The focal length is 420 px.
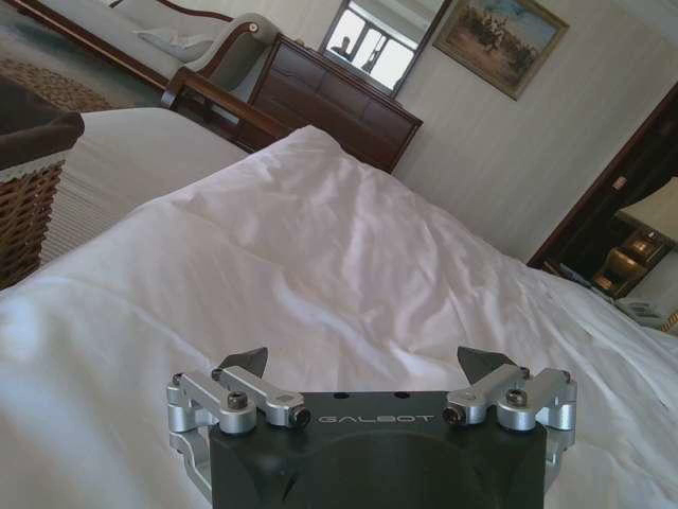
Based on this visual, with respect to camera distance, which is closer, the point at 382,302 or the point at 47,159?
the point at 47,159

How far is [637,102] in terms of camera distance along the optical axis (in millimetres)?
3225

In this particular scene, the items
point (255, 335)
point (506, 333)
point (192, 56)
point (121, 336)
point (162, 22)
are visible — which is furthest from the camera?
point (162, 22)

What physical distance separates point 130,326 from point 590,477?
20.83 inches

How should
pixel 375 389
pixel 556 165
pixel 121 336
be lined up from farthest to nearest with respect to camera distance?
pixel 556 165 > pixel 375 389 > pixel 121 336

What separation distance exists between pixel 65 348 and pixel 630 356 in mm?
1259

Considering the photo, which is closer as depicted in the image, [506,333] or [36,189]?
[36,189]

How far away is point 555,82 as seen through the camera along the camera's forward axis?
3214 millimetres

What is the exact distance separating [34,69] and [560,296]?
292.1cm

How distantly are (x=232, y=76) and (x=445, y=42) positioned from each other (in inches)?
63.71

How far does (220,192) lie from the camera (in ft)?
1.857

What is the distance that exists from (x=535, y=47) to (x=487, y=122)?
617mm

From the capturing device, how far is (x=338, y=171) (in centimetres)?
120.6

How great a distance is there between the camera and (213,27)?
3.119m

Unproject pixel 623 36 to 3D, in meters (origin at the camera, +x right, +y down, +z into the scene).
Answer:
(2.102, -1.661, 3.074)

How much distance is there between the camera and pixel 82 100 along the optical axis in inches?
92.56

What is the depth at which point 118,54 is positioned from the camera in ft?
8.772

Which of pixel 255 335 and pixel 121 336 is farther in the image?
pixel 255 335

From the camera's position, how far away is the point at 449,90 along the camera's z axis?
3.288m

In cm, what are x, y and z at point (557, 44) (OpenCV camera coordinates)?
(163.8, -162.9, 311.7)

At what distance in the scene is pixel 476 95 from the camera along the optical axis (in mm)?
3289

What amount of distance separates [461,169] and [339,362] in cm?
335.8

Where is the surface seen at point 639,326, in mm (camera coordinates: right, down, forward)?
(1041, 229, 1441)
